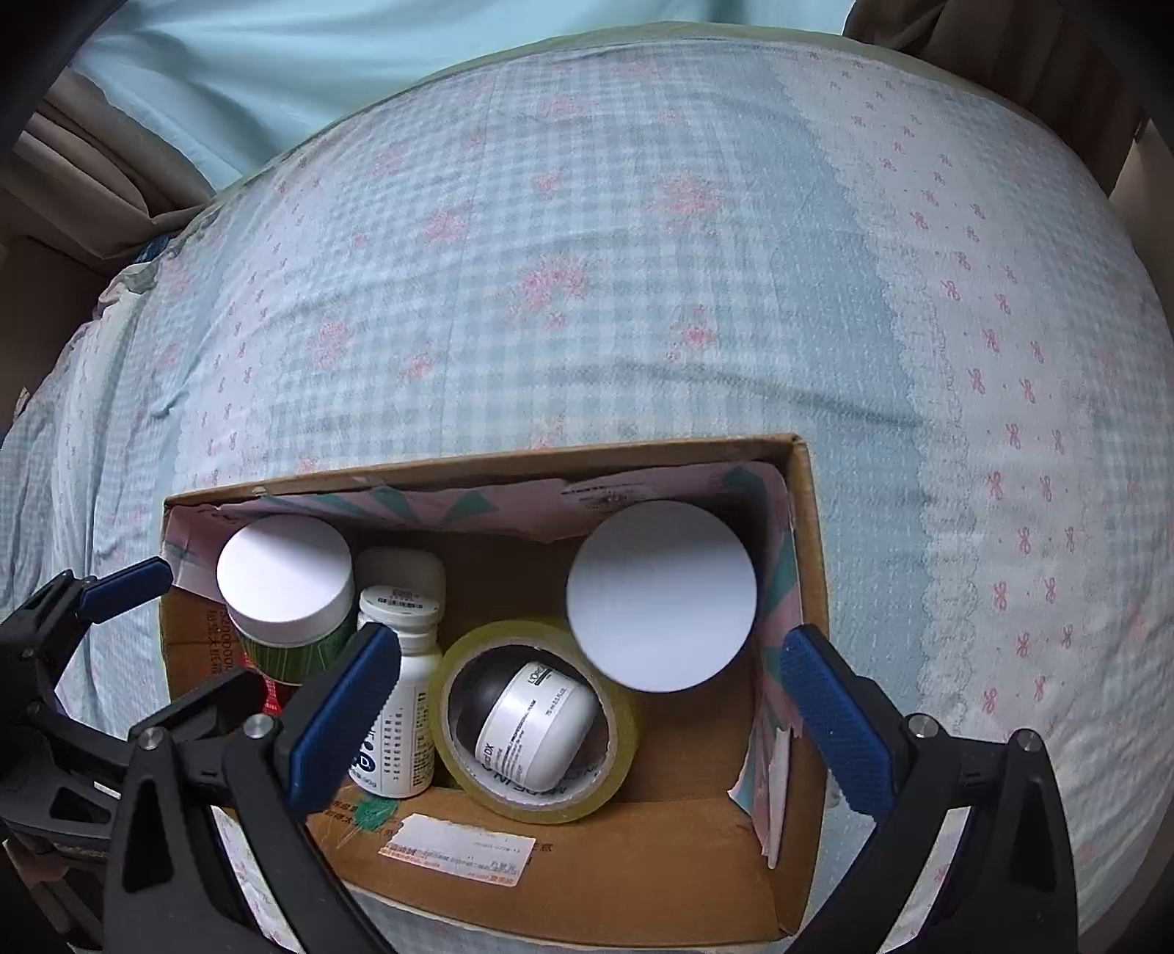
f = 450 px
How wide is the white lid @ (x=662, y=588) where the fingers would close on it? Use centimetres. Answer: Roughly 7.1 centimetres.
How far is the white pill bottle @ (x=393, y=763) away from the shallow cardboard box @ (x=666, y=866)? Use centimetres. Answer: Roughly 13.2 centimetres.
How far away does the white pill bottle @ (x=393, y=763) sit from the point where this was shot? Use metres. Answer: Roughly 0.175 metres.
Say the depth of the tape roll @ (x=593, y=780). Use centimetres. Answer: Roughly 16.2 centimetres.
